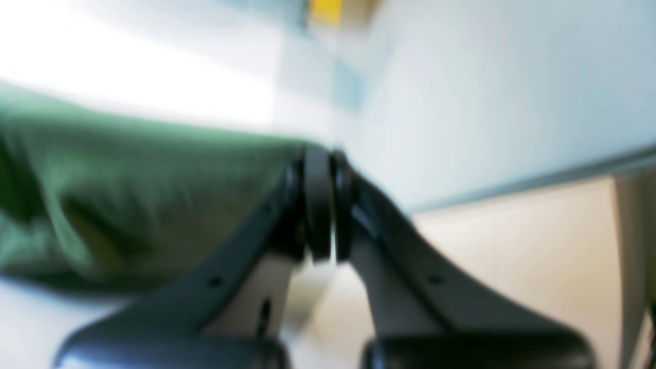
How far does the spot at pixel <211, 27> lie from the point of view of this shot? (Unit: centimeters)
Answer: Estimated at 47.6 cm.
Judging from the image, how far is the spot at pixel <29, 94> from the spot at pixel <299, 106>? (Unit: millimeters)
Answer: Approximately 362 mm.
